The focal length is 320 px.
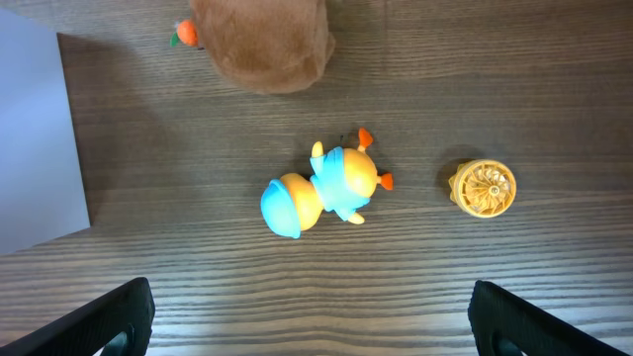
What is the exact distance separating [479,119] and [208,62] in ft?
0.843

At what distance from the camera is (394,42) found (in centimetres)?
29.2

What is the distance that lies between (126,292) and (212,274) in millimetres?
247

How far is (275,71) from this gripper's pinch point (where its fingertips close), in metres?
0.170

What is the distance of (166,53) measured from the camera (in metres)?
0.299

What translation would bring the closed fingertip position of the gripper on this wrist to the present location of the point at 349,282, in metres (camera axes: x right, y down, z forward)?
(0.035, 0.067, 0.216)

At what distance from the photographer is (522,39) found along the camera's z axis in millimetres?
288

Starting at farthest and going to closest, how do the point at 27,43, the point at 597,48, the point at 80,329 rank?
the point at 597,48 → the point at 27,43 → the point at 80,329

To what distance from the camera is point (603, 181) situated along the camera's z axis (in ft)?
0.970

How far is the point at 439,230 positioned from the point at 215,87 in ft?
0.825

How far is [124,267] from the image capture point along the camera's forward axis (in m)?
0.316

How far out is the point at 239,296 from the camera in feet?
1.034

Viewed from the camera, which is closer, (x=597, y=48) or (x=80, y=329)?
(x=80, y=329)

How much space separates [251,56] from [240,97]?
87mm

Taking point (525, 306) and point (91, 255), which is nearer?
point (525, 306)

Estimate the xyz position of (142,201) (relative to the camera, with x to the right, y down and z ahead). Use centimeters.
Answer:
(-16.6, 2.4, 31.1)

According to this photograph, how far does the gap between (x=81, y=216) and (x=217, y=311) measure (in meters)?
0.158

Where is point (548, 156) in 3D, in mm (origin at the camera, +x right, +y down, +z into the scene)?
(218, -19, 295)

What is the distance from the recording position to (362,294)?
0.311 metres

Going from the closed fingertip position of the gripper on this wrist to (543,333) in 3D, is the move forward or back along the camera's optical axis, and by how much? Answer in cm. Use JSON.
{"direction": "back", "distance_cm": 2.9}

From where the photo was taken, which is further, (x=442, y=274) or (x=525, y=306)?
(x=442, y=274)

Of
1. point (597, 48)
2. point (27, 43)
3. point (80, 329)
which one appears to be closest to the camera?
point (80, 329)

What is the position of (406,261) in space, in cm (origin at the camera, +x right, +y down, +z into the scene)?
(9.0, 8.1, 30.7)

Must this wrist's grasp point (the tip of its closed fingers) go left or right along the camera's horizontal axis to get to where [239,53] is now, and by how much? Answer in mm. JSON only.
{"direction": "left", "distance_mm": 50}

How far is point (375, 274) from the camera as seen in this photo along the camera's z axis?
1.014 ft

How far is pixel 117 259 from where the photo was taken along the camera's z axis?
0.316m

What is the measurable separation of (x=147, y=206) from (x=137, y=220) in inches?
0.68
